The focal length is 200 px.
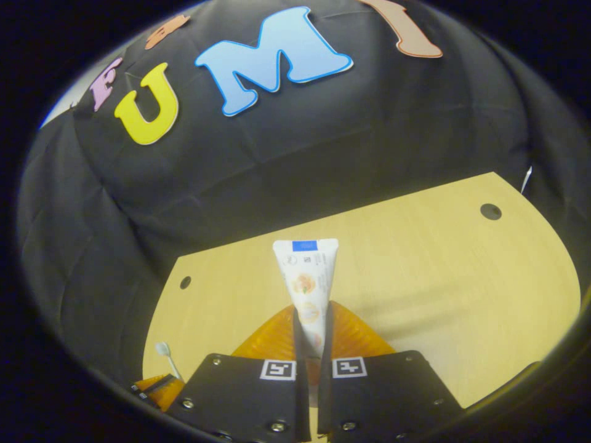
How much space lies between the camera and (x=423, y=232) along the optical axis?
1.128ft

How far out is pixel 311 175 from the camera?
50.5cm

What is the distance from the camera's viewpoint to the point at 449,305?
210 millimetres

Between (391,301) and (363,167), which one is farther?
(363,167)

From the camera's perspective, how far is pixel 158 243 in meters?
0.78

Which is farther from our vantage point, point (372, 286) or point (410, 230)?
point (410, 230)

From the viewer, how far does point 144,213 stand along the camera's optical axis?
2.171 ft

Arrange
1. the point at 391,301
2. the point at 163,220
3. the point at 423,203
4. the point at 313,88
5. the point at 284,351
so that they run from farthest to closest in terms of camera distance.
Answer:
the point at 163,220, the point at 423,203, the point at 313,88, the point at 391,301, the point at 284,351

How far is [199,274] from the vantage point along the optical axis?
539mm

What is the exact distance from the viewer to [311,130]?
42.6 centimetres

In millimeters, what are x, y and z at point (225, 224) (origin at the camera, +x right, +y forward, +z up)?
(-240, 650, -10)

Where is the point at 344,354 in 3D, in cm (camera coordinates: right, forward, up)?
(2.3, 7.5, -7.5)

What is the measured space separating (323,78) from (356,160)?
0.25m

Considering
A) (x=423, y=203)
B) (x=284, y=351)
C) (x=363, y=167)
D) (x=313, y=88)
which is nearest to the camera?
(x=284, y=351)

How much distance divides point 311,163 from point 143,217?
75.0cm

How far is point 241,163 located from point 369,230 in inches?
14.99

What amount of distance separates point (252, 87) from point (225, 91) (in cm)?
7.3

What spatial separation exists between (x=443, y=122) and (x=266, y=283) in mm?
639

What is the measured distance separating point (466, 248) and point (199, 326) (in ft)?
1.99

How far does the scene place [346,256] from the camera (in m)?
0.39

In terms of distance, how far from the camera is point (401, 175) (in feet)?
1.54

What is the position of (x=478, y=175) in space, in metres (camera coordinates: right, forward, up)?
(0.584, 0.418, 0.180)
